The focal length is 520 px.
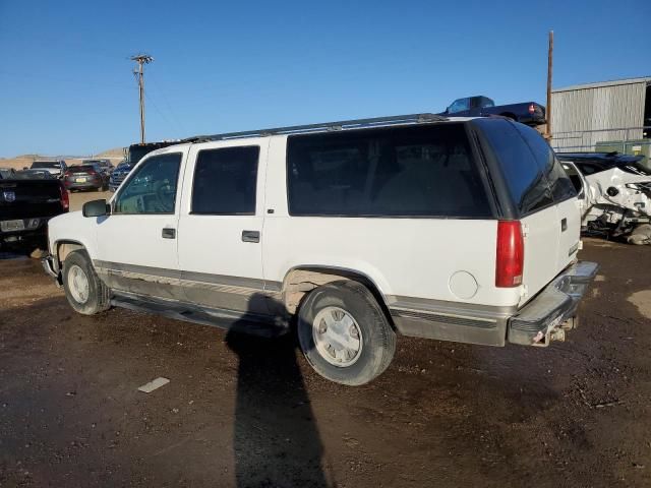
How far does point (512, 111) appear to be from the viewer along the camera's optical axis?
15.2 m

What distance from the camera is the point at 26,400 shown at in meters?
3.90

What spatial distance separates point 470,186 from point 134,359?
3340 millimetres

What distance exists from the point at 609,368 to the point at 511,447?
163 centimetres

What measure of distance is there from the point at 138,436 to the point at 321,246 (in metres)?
1.76

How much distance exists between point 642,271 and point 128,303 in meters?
6.97

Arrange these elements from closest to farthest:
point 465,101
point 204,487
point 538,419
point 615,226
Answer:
1. point 204,487
2. point 538,419
3. point 615,226
4. point 465,101

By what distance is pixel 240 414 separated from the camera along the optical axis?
3.59m

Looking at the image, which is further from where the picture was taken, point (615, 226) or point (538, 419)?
point (615, 226)

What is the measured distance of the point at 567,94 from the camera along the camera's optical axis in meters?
28.8

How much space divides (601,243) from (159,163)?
841 cm

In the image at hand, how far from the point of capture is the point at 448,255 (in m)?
3.24

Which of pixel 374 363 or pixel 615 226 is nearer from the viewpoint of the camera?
pixel 374 363

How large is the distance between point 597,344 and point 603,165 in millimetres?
5805

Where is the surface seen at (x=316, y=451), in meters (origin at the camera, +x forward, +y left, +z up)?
(3.11, 0.05, -1.25)

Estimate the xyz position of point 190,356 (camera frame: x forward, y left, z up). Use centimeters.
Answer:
(475, 124, -103)

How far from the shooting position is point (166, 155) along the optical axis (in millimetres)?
4941

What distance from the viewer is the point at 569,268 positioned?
13.5 ft

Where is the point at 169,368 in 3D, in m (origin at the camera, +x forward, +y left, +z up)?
(4.47, 1.35, -1.08)

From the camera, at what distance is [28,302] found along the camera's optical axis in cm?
683

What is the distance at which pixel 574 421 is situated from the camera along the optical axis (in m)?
3.37

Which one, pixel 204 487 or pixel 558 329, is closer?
pixel 204 487

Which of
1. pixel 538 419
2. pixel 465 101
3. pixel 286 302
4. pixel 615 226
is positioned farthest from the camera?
pixel 465 101
